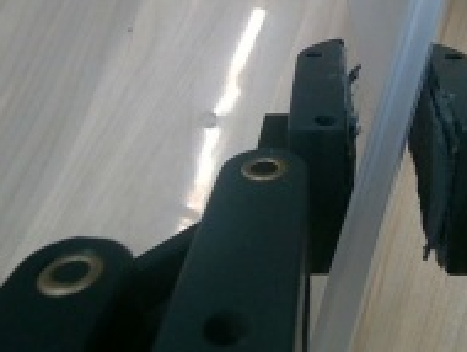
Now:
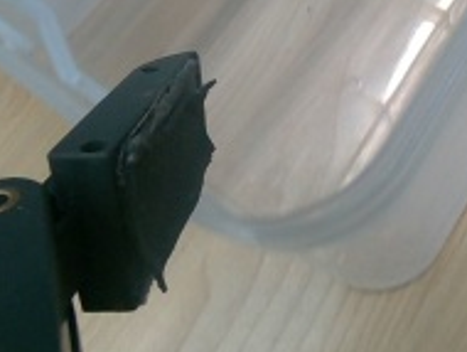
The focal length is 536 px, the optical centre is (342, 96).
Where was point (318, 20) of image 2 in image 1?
[141, 43]
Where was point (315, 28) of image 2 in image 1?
[140, 53]
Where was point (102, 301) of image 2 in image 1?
on the gripper
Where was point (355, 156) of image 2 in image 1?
hidden
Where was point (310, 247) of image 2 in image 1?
hidden
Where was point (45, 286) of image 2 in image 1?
on the gripper
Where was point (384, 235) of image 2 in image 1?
hidden
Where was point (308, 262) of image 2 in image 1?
out of view
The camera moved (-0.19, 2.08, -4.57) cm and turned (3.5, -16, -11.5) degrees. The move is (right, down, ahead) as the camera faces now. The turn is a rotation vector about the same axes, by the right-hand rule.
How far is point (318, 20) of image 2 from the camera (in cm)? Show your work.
Same point in image 1: (141, 43)
Lens distortion: small
With the camera's turn undone = (141, 43) rotated by (-3.5, 16, 11.5) degrees = (309, 56)
Shift in y = 56 - 20 = 36 px
Pixels from centre = 56 - 96 = -40 px
Depth = (focal length * move down - pixels from centre * move ahead) / shift = (536 * 2.08 - (-40) * (-4.57)) / 36 = (1114.88 - 182.8) / 36 = 932.08 / 36 = 25.9 cm
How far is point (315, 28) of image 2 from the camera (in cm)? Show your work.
Same point in image 1: (140, 53)
Lens distortion: small
With the camera's turn undone = (140, 53) rotated by (-3.5, 16, 11.5) degrees = (306, 65)
Shift in y = 65 - 28 = 37 px
Pixels from centre = 65 - 96 = -31 px
Depth = (focal length * move down - pixels from centre * move ahead) / shift = (536 * 2.08 - (-31) * (-4.57)) / 37 = (1114.88 - 141.67) / 37 = 973.21 / 37 = 26.3 cm
